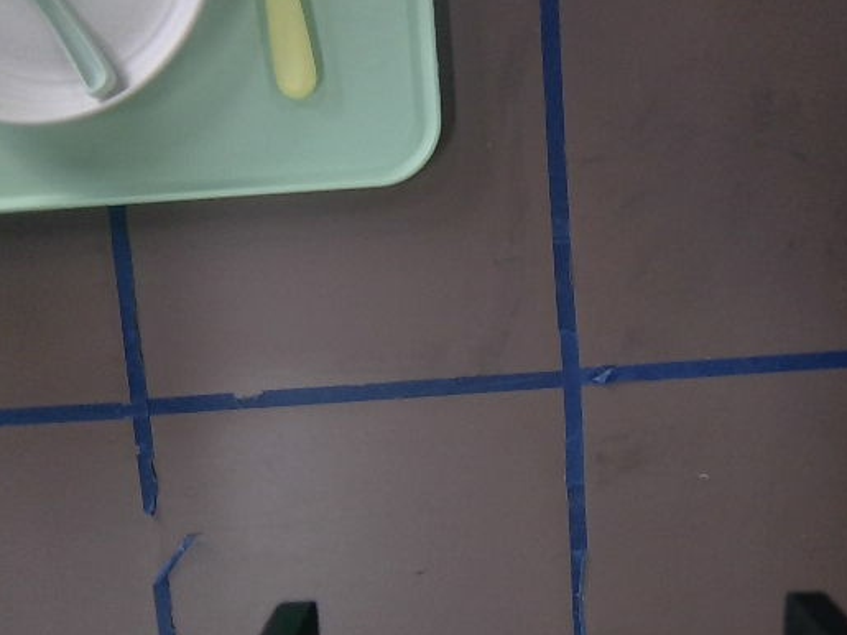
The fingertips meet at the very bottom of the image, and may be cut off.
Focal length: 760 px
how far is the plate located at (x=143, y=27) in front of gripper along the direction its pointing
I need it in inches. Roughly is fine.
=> 10 in
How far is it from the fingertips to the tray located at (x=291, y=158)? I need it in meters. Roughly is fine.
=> 0.32 m
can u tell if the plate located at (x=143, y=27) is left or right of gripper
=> left
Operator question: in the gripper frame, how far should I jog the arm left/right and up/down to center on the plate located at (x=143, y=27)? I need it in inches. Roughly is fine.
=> left by 8 in, up by 8 in
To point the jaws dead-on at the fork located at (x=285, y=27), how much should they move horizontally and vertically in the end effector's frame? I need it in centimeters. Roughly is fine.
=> left by 12 cm, up by 19 cm
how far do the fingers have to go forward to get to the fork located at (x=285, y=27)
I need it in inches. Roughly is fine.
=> 10 in
